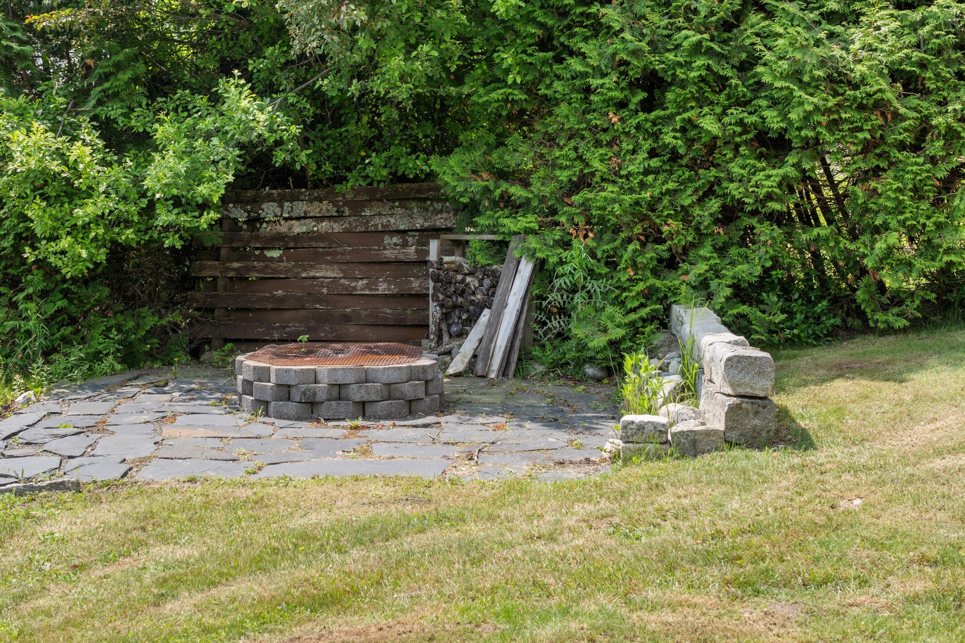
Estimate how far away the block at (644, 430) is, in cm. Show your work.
Endpoints: (620, 428), (668, 428)
Physical span ≈ 24.1 cm
Span in pixels = 668 - 620 = 48 px
Focal length ≈ 1280 px
Depth = focal length * physical span / span in pixels = 1280 * 24.1 / 48 = 642.7 cm
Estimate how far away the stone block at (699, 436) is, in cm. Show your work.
Endpoints: (669, 438), (724, 438)
Physical span ≈ 27.4 cm
Span in pixels = 724 - 669 = 55 px
Depth = focal length * physical span / span in pixels = 1280 * 27.4 / 55 = 637.7 cm
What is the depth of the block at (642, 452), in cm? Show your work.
Endpoints: (620, 451), (668, 451)
Physical span ≈ 24.3 cm
Span in pixels = 668 - 620 = 48 px
Depth = focal length * physical span / span in pixels = 1280 * 24.3 / 48 = 648.0 cm
